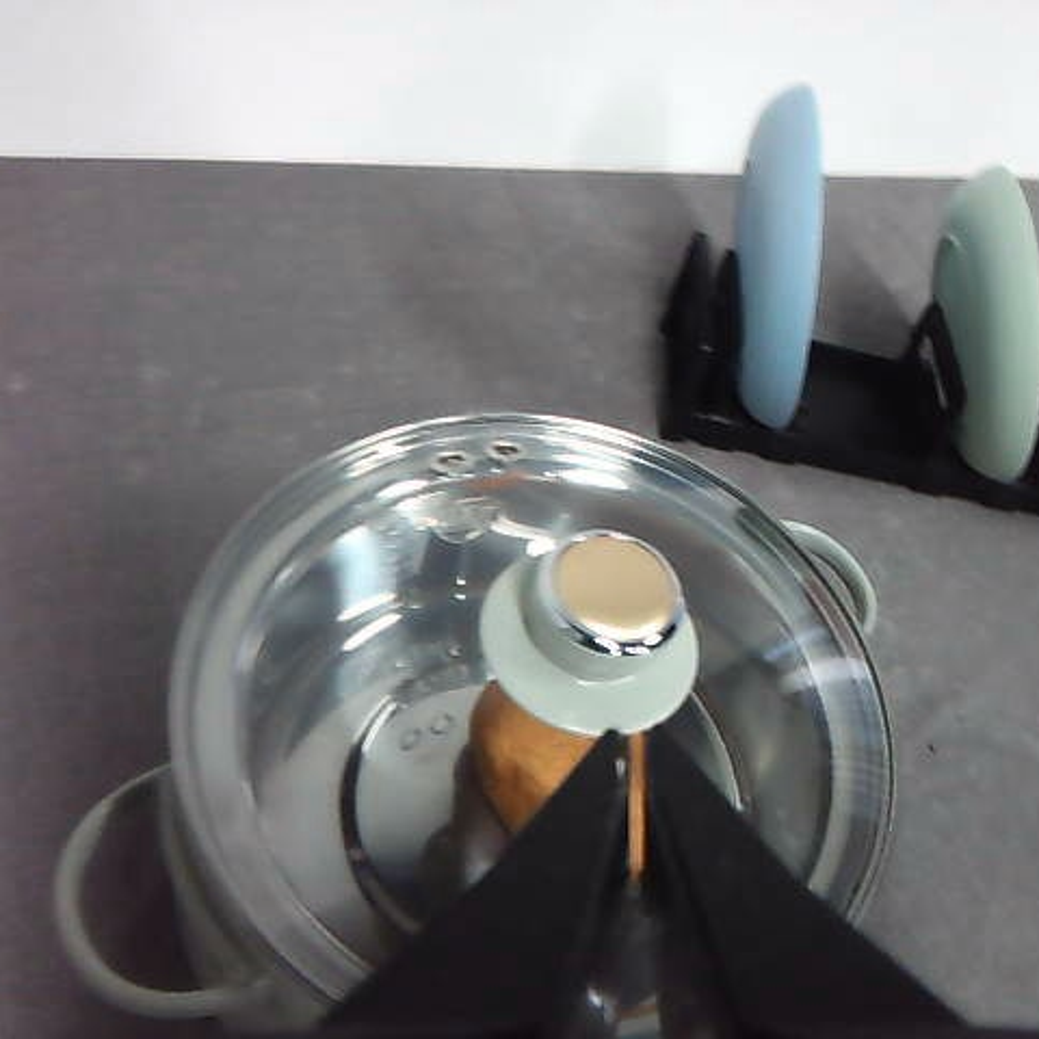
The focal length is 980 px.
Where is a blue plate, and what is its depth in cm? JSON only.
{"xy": [782, 182], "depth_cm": 51.4}
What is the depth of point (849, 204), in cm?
92.5
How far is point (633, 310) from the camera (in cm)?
72.4
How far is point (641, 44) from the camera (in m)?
0.762
